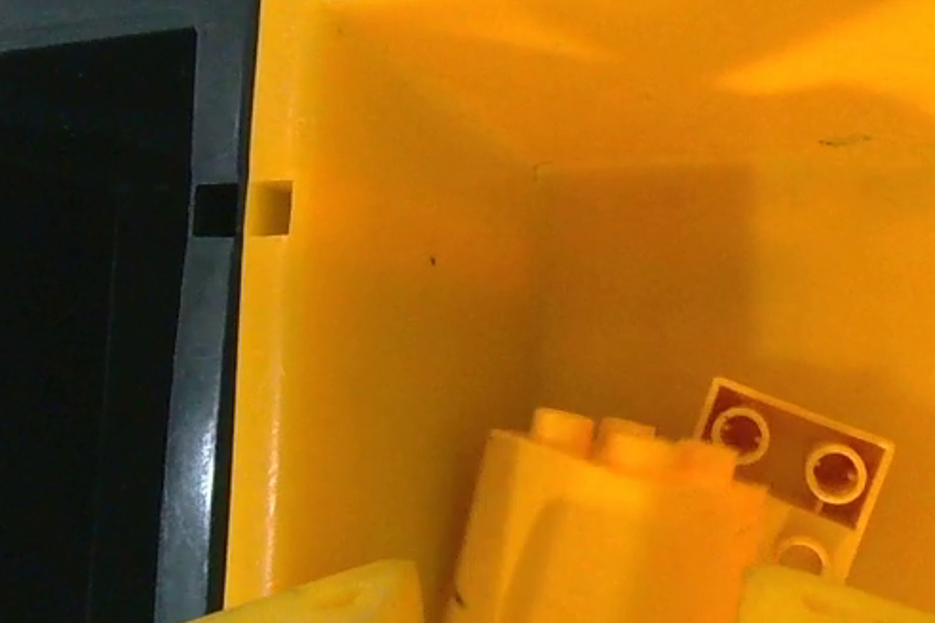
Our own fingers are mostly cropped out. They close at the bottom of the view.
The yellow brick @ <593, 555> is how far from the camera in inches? 3.9 inches.
